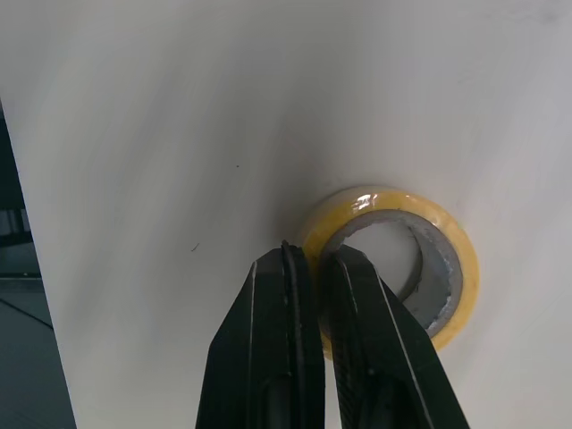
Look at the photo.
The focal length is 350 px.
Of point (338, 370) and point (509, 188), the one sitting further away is point (509, 188).
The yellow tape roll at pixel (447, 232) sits 9.4 centimetres from the camera.
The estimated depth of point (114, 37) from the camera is 9.4 centimetres.
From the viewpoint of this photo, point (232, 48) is 9.4 centimetres away.
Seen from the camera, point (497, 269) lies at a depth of 9.9 centimetres.
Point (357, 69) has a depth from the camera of 9.4 centimetres.
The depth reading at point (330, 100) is 9.5 centimetres.
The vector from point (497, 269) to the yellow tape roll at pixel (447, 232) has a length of 2.0 centimetres.
